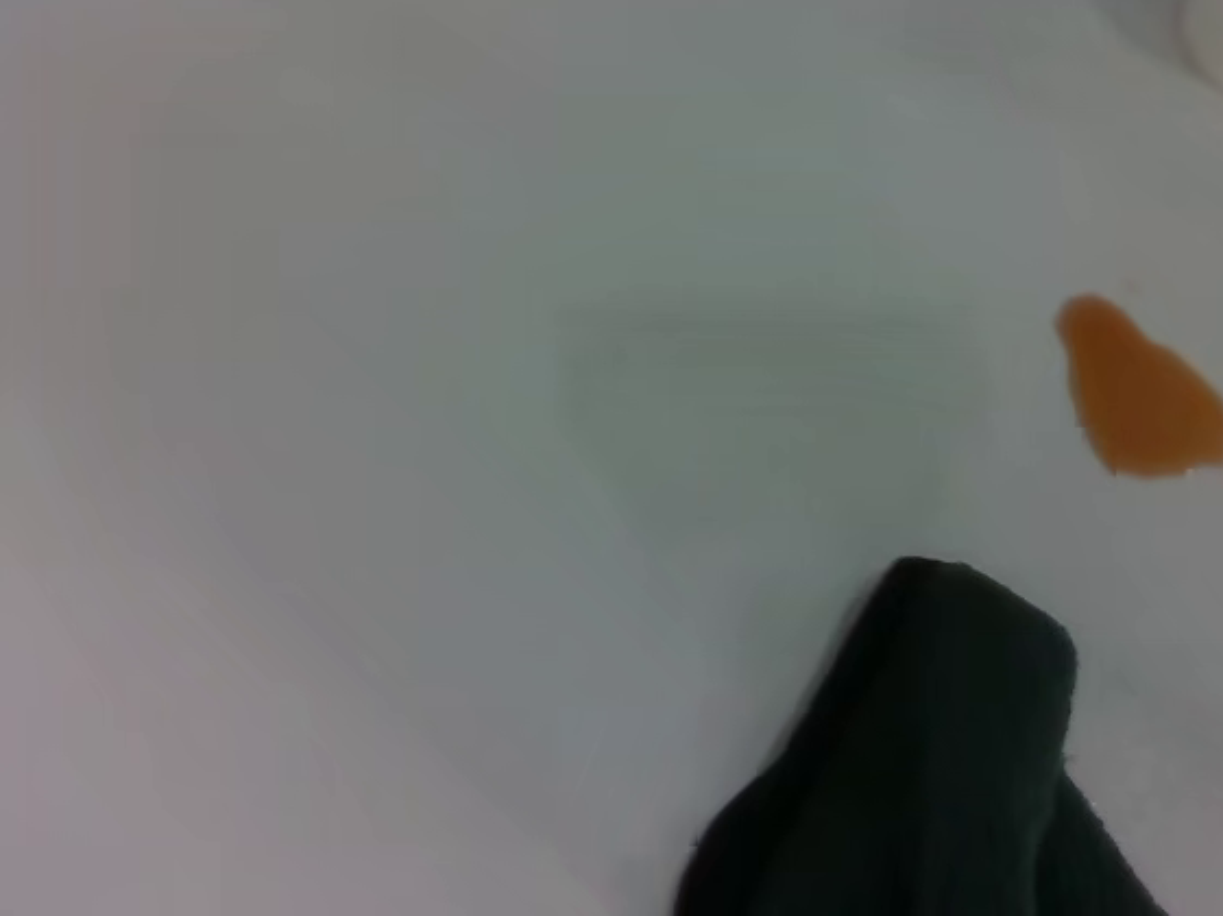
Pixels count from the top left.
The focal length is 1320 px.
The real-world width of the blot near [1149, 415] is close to 0.047 metres.
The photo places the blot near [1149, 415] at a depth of 0.324 metres.
